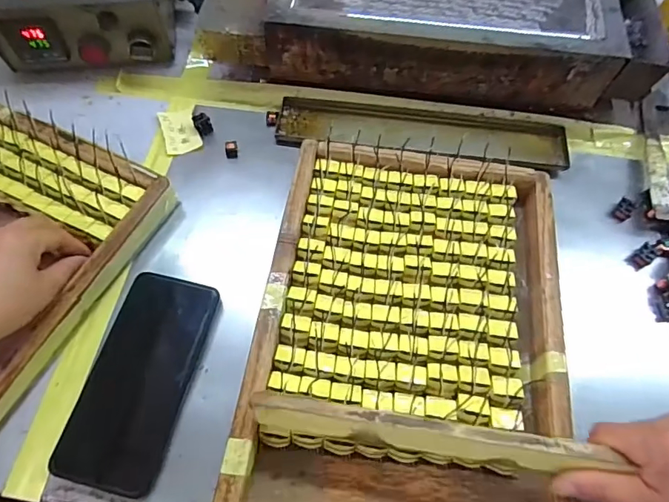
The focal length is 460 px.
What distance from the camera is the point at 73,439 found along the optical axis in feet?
1.144

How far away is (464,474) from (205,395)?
0.207 m

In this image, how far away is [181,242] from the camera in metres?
0.433

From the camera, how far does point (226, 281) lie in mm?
421

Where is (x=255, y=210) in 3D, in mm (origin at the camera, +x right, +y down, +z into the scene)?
(-79, -40, 458)

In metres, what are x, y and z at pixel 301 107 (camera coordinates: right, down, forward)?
(-0.037, -0.158, 0.502)

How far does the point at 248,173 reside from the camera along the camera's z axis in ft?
1.555

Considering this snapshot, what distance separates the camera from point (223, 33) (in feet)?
1.467

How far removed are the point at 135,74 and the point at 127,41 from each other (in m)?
0.041

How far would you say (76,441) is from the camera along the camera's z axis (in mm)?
348

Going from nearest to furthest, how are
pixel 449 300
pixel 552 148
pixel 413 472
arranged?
pixel 413 472
pixel 449 300
pixel 552 148

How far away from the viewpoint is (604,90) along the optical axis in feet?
1.473

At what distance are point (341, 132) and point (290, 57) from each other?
9.1cm

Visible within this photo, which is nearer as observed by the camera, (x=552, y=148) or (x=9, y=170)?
(x=9, y=170)

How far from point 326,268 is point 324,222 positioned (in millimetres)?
44

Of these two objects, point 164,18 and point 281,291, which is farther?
point 164,18

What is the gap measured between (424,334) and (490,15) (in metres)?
0.310

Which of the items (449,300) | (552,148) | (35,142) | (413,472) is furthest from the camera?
(552,148)

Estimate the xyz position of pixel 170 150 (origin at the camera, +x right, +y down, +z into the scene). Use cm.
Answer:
(-17.0, -10.4, 47.2)

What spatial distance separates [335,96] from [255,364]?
310 millimetres

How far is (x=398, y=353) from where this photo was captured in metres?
0.367

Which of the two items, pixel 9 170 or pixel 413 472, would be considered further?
pixel 9 170

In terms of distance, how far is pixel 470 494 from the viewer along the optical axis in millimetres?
338
